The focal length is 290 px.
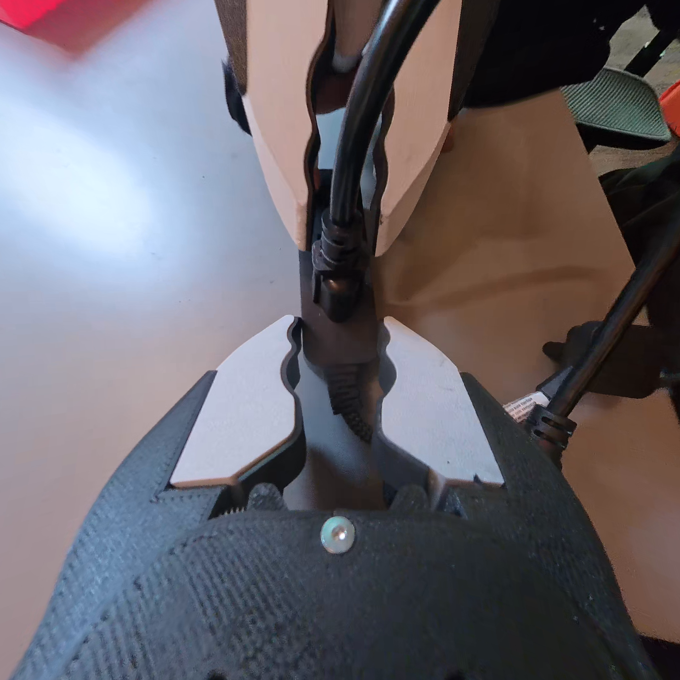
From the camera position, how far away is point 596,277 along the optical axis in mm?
189

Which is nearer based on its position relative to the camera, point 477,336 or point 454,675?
point 454,675

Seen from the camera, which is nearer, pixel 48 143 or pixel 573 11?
pixel 48 143

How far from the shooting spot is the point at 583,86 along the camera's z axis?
12.07 inches

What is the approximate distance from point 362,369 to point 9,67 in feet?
1.09

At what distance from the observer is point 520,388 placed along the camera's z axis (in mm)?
166

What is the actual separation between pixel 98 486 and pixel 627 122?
1.784 feet

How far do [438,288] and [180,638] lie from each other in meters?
0.18

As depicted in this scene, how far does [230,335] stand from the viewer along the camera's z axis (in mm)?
163

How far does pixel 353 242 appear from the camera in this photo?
9.8cm

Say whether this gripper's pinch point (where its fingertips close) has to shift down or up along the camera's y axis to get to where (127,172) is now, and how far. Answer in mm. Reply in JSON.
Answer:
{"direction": "up", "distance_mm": 101}

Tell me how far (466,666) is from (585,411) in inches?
6.98

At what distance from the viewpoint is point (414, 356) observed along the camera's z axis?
10.1 centimetres

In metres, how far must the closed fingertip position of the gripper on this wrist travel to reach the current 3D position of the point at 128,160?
0.18

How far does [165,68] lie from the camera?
0.705 feet

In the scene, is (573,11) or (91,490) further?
(573,11)

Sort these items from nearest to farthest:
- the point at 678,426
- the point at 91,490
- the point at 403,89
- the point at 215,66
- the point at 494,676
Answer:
1. the point at 494,676
2. the point at 403,89
3. the point at 91,490
4. the point at 678,426
5. the point at 215,66

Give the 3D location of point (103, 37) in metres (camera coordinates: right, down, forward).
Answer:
(-0.182, -0.233, 0.220)

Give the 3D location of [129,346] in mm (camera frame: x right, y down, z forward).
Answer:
(-117, 3, 158)

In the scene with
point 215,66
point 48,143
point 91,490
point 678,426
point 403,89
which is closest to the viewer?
point 403,89

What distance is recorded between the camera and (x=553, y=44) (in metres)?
0.22

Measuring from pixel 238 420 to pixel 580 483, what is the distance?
182mm

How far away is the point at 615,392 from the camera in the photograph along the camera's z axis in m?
0.13

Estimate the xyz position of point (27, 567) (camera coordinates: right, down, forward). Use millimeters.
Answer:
(-140, 101, 127)

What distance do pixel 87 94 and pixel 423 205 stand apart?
25.2cm

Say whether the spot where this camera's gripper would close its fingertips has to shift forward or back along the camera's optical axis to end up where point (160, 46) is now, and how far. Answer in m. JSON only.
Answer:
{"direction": "forward", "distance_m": 0.076}

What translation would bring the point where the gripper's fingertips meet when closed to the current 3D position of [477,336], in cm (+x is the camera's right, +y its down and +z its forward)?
(8.4, 0.7, 2.9)
